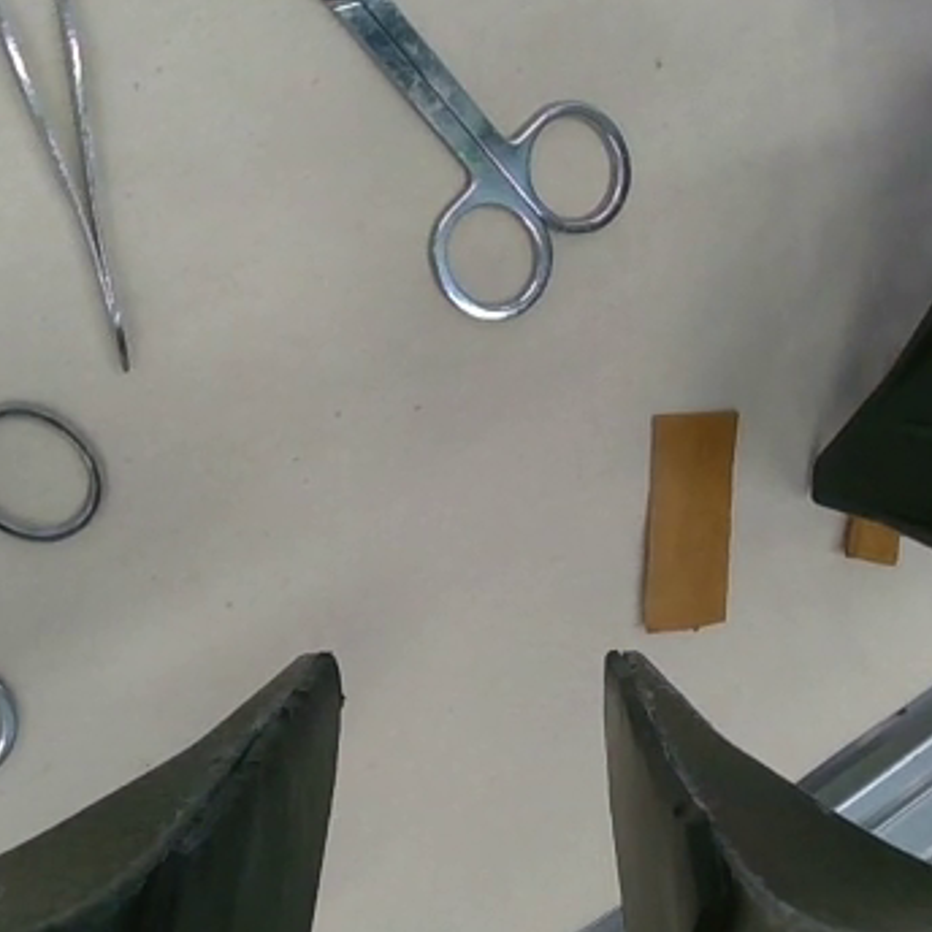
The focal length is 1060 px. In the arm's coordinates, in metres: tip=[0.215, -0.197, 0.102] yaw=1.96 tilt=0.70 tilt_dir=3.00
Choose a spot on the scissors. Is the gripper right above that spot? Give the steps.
Scissors: pixel (499, 158)
Where the gripper would land: (324, 508)
Gap right in the picture ≈ 0.040 m
Gap up in the picture ≈ 0.073 m
Picture right, in the arm's axes = (cos(yaw), sin(yaw)) = (cos(1.96), sin(1.96)) = (-0.379, 0.925)
Picture up, in the arm's axes = (-sin(yaw), cos(yaw)) = (-0.925, -0.379)
Move = gap right × picture right + gap up × picture up = 0.040 × (-0.379, 0.925) + 0.073 × (-0.925, -0.379) = (-0.083, 0.009) m
New position = tip + move = (0.215, -0.197) + (-0.083, 0.009) = (0.132, -0.188) m
Distance to move = √((-0.083)² + 0.009²) = 0.083 m
Lined up (within 0.02 m)? 0.083 ≥ 0.02, so no
